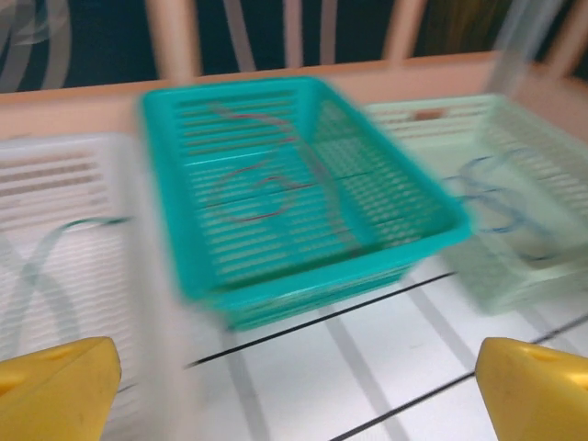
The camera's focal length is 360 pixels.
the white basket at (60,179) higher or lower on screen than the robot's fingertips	higher
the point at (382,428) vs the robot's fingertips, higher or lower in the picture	lower
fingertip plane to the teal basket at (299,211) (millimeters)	354
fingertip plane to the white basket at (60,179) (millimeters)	292
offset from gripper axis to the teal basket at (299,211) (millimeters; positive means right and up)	[5, -122]
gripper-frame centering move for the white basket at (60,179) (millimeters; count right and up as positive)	[-249, -57]
